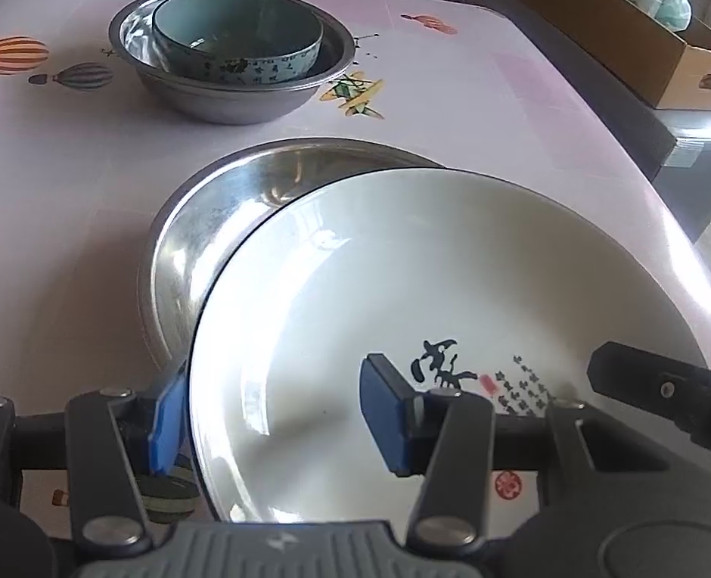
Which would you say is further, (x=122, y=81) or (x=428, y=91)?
(x=428, y=91)

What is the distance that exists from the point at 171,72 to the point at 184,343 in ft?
0.634

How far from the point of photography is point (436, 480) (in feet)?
0.251

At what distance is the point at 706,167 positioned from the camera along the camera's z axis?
32.14 inches

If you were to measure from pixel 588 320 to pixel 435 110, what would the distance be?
0.273 m

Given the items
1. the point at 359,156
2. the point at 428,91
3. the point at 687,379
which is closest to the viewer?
the point at 687,379

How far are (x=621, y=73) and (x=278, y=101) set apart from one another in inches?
27.69

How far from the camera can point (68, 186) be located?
28.3 cm

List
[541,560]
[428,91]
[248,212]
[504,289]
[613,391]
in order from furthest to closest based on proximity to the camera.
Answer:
1. [428,91]
2. [248,212]
3. [504,289]
4. [613,391]
5. [541,560]

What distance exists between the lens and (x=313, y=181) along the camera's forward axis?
11.32 inches

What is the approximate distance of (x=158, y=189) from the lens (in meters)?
0.299

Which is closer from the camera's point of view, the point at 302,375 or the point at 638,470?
the point at 638,470

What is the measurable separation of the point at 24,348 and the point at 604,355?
0.764 feet

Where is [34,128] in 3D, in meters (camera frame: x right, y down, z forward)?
(-0.203, -0.100, 0.306)

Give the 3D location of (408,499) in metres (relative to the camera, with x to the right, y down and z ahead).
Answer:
(0.017, 0.064, 0.162)

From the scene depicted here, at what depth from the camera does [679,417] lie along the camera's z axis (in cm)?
14.8

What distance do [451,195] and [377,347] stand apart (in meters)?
0.063

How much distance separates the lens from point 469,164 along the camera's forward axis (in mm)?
385

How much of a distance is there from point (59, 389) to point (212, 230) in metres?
0.100

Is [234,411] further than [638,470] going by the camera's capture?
Yes

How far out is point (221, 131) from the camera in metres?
0.345

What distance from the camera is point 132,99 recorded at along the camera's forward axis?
1.145 feet

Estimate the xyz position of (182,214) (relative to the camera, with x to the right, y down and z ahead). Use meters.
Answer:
(-0.077, -0.033, 0.243)
